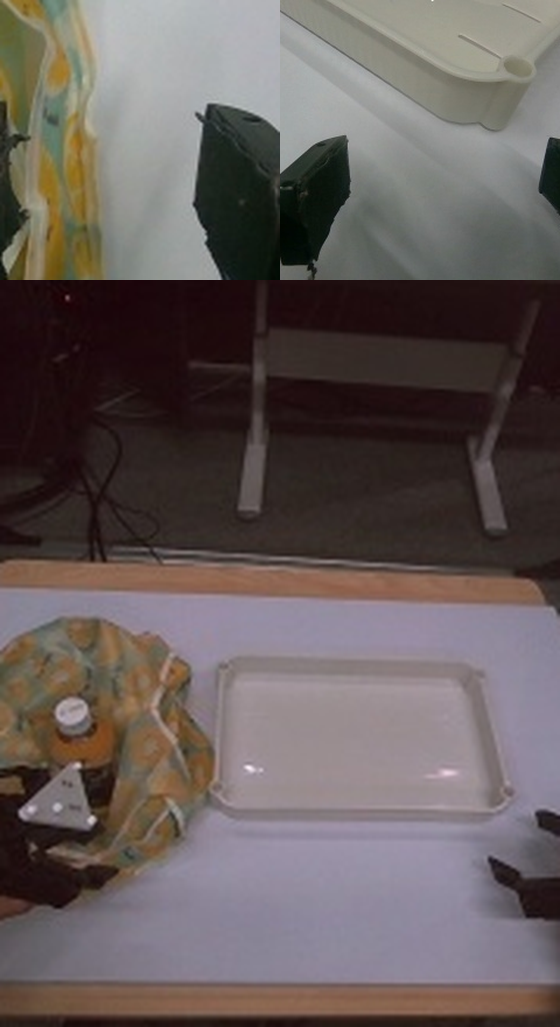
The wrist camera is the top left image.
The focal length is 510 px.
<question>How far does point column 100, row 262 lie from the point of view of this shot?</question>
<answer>17.3cm</answer>
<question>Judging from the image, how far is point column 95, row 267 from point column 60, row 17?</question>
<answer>8.7cm</answer>
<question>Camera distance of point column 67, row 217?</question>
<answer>15.8cm</answer>
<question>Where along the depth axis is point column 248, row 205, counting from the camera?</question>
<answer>8.7cm</answer>
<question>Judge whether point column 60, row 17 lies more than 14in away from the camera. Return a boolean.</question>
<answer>false</answer>
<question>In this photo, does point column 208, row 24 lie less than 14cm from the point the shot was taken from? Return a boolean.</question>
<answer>false</answer>
